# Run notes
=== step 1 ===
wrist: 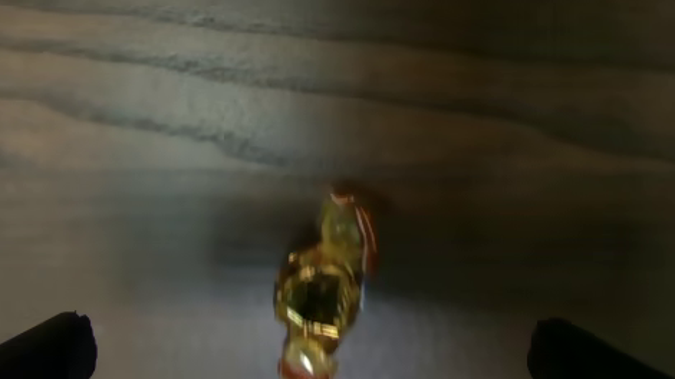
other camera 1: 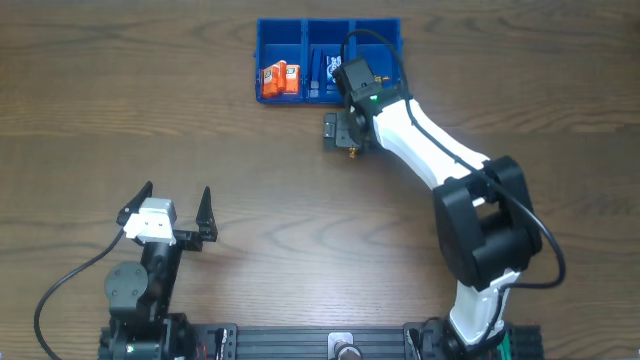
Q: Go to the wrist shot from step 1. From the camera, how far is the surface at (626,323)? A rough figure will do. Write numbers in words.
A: thirteen centimetres
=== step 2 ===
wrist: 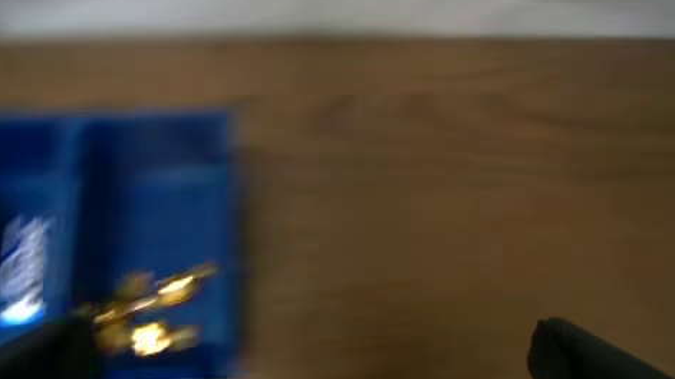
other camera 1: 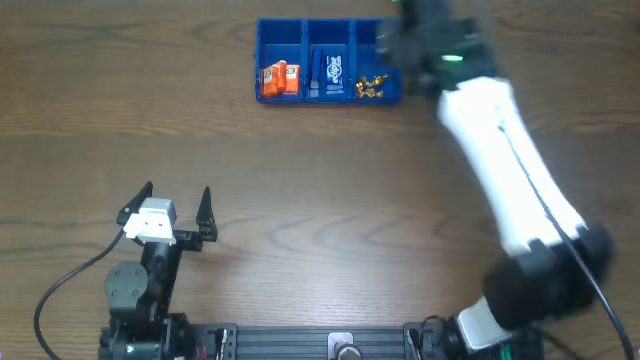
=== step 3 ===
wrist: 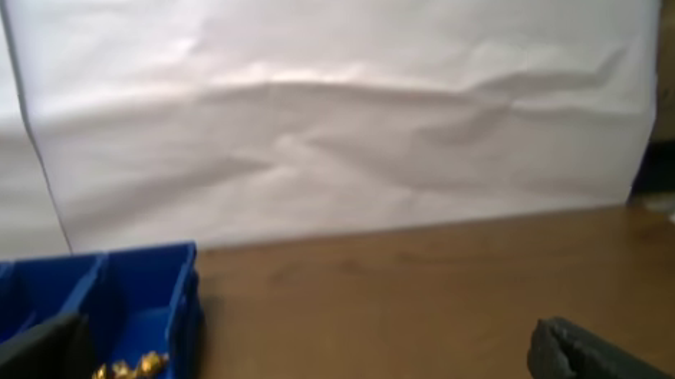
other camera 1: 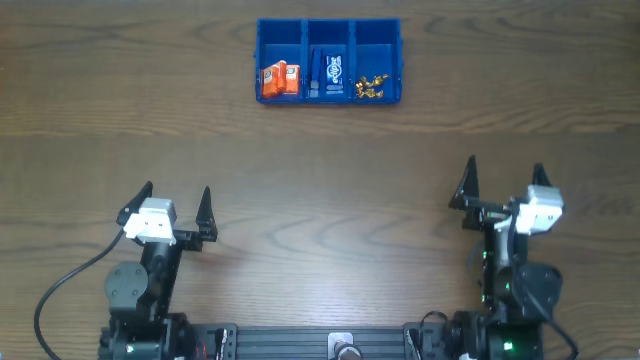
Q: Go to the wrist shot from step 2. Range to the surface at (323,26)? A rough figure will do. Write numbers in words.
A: forty centimetres
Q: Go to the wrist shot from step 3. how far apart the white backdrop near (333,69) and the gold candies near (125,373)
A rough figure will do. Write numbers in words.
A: thirty-eight centimetres
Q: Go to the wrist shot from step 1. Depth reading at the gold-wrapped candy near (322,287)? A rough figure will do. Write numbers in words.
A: twelve centimetres
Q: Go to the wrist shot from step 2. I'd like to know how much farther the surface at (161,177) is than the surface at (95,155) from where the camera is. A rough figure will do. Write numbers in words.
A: six centimetres
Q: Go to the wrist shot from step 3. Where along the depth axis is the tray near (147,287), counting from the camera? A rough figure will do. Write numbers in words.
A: fifty centimetres
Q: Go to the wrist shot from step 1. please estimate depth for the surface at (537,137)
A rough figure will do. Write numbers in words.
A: twelve centimetres
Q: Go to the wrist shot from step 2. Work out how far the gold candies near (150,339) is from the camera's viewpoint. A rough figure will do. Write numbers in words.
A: thirty-one centimetres
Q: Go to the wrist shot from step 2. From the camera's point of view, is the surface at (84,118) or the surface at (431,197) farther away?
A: the surface at (431,197)
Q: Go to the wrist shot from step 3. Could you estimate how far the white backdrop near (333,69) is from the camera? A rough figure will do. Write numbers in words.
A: fifty-five centimetres
